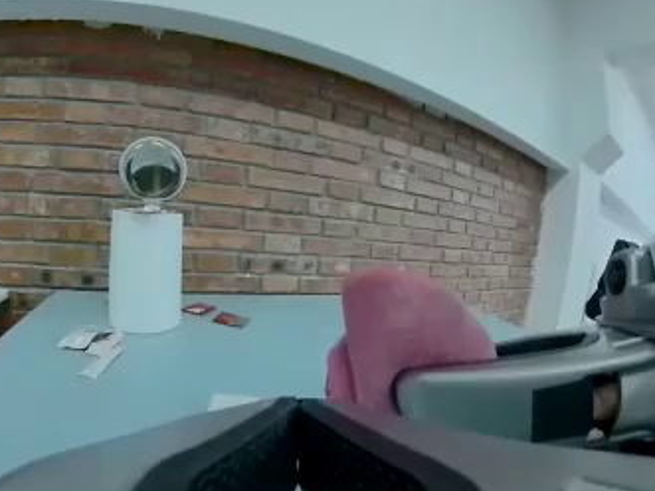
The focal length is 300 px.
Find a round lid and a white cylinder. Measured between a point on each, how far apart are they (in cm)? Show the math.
Round lid: at (153, 171), depth ≈ 55.2 cm
White cylinder: at (141, 274), depth ≈ 47.6 cm
Offset across the image ≈ 19.9 cm
Depth offset = 55.2 - 47.6 = 7.6 cm
Total distance = sqrt(offset across the image^2 + depth offset^2) = sqrt(19.9^2 + 7.6^2) = 21.3 cm
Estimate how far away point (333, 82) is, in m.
0.811
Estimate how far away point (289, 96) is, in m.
0.774
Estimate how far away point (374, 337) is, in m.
0.131
